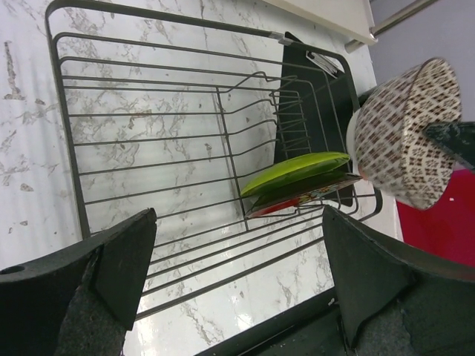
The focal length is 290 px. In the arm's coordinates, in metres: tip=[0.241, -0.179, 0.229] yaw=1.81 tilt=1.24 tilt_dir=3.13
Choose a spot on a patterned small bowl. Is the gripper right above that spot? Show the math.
Patterned small bowl: at (401, 162)
Spot straight below the gripper: (123, 240)
Error right in the image ≈ 0.112 m
Error up in the image ≈ 0.042 m
Image right, in the arm's axes = (cos(yaw), sin(yaw)) = (cos(1.81), sin(1.81)) = (-0.237, 0.972)
Image up, in the arm's axes = (-sin(yaw), cos(yaw)) = (-0.972, -0.237)
Move = error right * image right + error up * image up = 0.112 * (-0.237, 0.972) + 0.042 * (-0.972, -0.237) = (-0.067, 0.099) m
Target = tip + move = (0.241, -0.179) + (-0.067, 0.099) = (0.174, -0.080) m
Distance to move = sqrt((-0.067)^2 + 0.099^2) = 0.120 m
Lined up (within 0.02 m)? 0.120 >= 0.02, so no
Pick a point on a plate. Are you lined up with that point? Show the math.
Plate: at (294, 170)
Spot straight below the gripper: (123, 240)
Error right in the image ≈ 0.142 m
Error up in the image ≈ 0.076 m
Image right, in the arm's axes = (cos(yaw), sin(yaw)) = (cos(1.81), sin(1.81)) = (-0.237, 0.972)
Image up, in the arm's axes = (-sin(yaw), cos(yaw)) = (-0.972, -0.237)
Move = error right * image right + error up * image up = 0.142 * (-0.237, 0.972) + 0.076 * (-0.972, -0.237) = (-0.108, 0.120) m
Target = tip + move = (0.241, -0.179) + (-0.108, 0.120) = (0.133, -0.059) m
Distance to move = sqrt((-0.108)^2 + 0.120^2) = 0.161 m
Lined up (within 0.02 m)? 0.161 >= 0.02, so no
